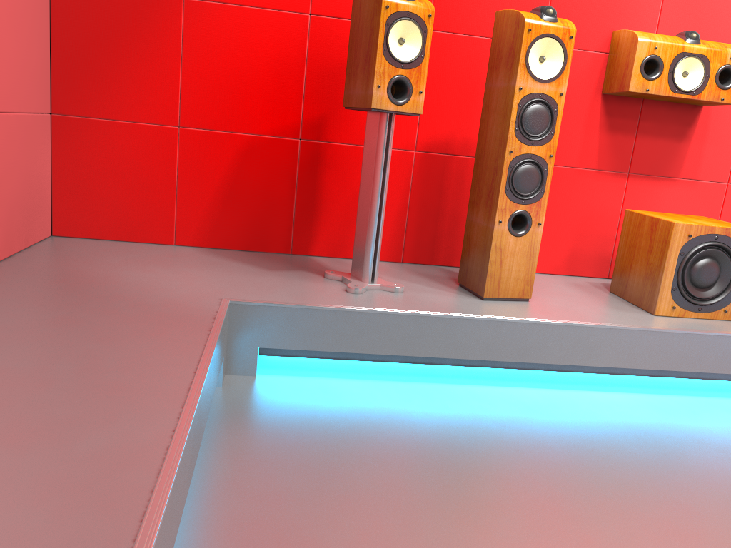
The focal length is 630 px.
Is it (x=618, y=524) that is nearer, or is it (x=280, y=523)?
(x=280, y=523)

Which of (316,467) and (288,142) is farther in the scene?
(288,142)

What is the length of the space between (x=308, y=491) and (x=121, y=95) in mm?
1853

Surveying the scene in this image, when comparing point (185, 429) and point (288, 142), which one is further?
point (288, 142)

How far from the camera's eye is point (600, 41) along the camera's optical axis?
108 inches

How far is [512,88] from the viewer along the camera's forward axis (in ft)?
7.19

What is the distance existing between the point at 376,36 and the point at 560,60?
657 millimetres

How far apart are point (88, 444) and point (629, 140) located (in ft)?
8.50

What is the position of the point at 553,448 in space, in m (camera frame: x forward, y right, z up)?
(1.80, 0.53, -0.50)

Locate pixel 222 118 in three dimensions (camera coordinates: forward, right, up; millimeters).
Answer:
(2625, -594, 647)

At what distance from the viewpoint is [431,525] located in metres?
1.38

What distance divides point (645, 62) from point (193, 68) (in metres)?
1.83

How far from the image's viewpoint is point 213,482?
57.3 inches

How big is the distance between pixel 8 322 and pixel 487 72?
70.6 inches

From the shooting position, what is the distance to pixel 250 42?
8.43 feet

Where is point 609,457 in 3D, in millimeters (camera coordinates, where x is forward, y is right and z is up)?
(1782, 686, -515)

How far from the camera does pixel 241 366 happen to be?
2060mm

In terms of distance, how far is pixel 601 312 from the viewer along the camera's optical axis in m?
2.36

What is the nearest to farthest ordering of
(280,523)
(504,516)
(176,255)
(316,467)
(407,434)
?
1. (280,523)
2. (504,516)
3. (316,467)
4. (407,434)
5. (176,255)

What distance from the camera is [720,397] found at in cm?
233

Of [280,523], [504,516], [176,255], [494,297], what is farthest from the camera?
[176,255]

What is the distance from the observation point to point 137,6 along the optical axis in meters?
2.49

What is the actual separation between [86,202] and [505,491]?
2.04 m
